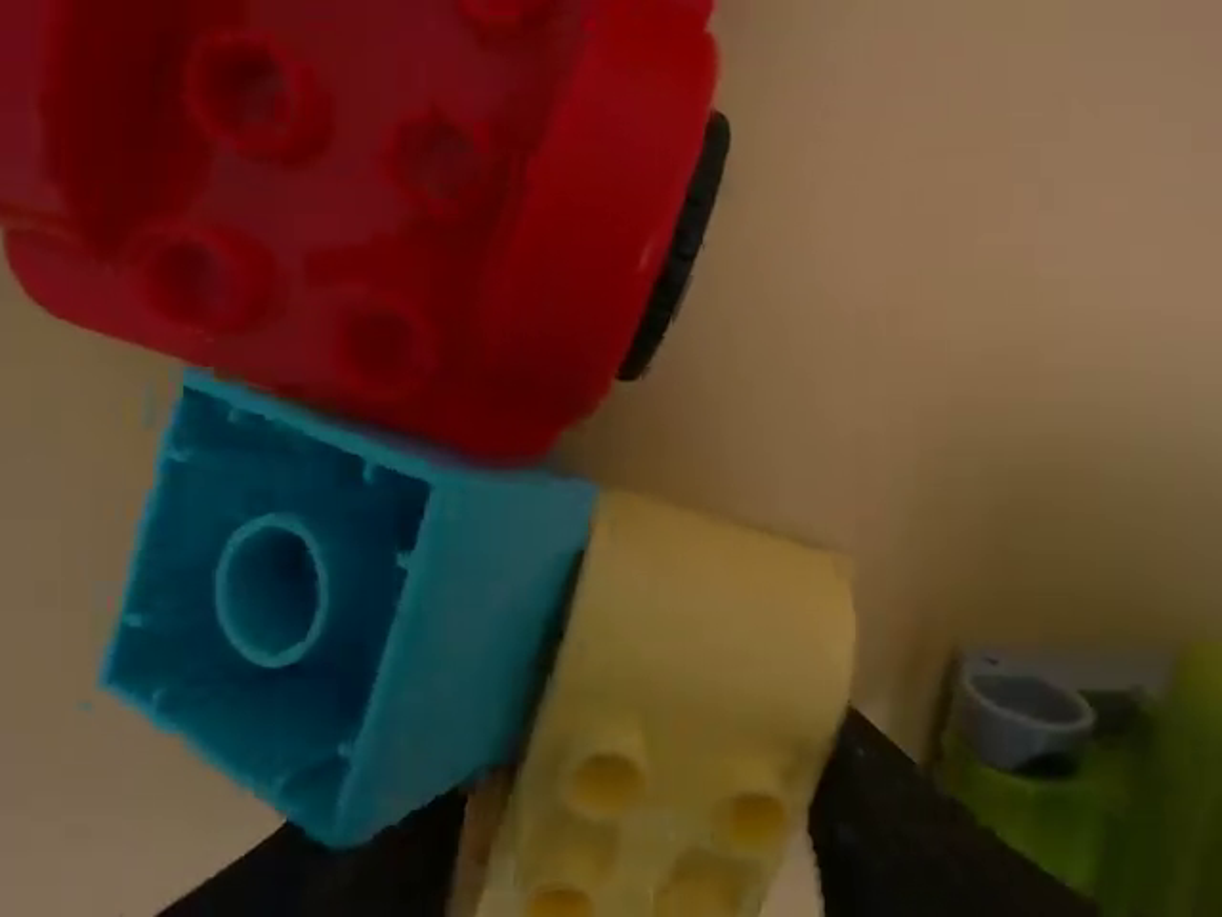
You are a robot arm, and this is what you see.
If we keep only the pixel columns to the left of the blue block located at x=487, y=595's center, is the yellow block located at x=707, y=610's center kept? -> No
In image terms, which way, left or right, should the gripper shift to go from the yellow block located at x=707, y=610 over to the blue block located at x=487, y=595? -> Left
